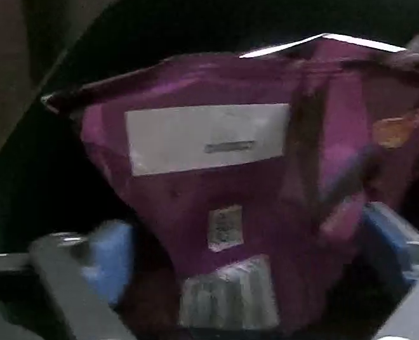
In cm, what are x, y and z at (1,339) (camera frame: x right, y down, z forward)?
(-3.3, 2.7, 6.6)

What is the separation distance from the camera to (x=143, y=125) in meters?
0.161

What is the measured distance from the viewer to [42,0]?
330 millimetres

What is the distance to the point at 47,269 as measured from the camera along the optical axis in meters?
0.088

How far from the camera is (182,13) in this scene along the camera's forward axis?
0.240 metres

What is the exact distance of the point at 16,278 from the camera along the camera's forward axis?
8.9 cm

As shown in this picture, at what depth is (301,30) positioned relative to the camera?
9.15 inches

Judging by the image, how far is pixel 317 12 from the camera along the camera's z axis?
22.4cm

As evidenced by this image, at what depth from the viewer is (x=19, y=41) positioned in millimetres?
328

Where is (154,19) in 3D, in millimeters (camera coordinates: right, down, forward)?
(-30, -78, 240)

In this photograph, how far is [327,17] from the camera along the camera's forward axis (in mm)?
224
